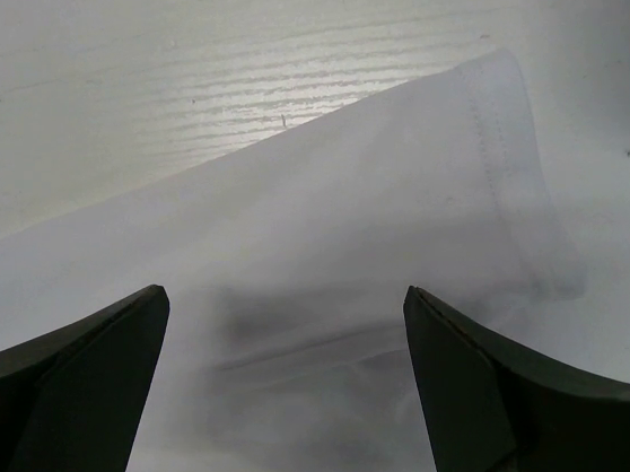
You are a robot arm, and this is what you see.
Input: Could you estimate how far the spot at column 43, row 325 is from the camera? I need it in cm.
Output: About 19.9 centimeters.
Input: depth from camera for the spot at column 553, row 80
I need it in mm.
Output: About 164 millimeters.
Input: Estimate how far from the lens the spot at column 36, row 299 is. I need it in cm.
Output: About 19.8 centimeters.
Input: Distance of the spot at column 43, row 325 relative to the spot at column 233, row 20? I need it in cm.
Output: About 15.9 centimeters.
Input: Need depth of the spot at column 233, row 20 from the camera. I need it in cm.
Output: About 17.4 centimeters.
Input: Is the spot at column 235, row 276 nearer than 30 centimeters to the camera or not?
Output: Yes.
